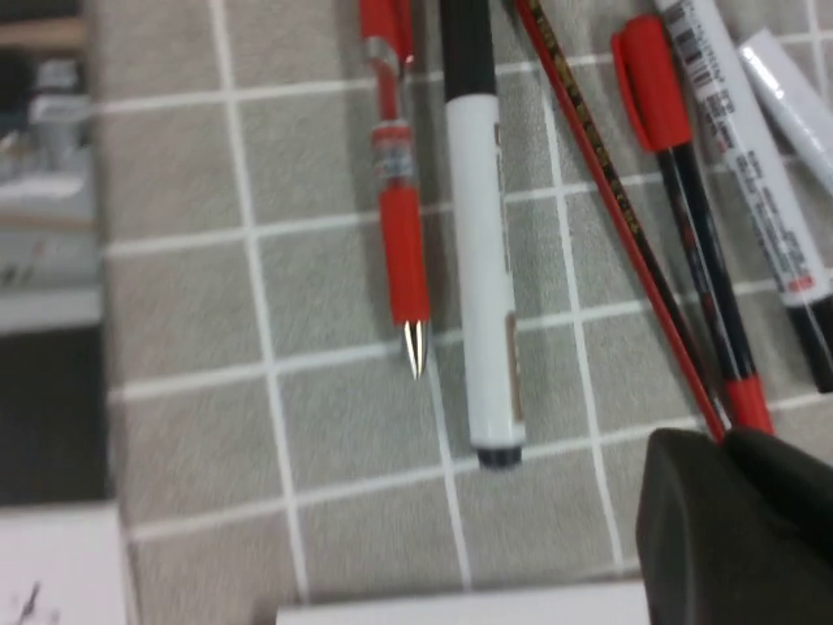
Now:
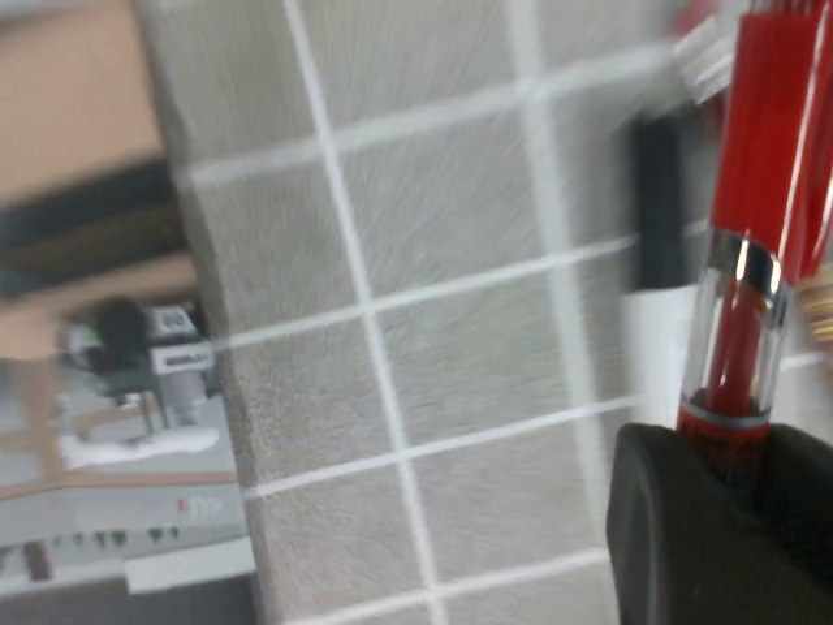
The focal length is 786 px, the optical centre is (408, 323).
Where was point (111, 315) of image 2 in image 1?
out of view
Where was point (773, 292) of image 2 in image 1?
moved
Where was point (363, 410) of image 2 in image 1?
[219, 187]
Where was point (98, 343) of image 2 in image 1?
out of view
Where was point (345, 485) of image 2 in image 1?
[194, 252]
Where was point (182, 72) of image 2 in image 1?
out of view
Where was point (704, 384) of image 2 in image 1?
moved
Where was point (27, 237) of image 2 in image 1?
out of view
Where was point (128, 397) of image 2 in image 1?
[1, 139]
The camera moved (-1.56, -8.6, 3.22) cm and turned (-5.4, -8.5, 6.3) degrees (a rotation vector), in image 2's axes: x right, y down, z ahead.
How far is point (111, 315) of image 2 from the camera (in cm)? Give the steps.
Same point in image 1: out of view, so can't triangulate
Depth ≈ 21.1 cm
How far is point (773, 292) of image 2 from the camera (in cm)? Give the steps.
Same point in image 1: it moved, so can't triangulate
Depth ≈ 9.6 cm
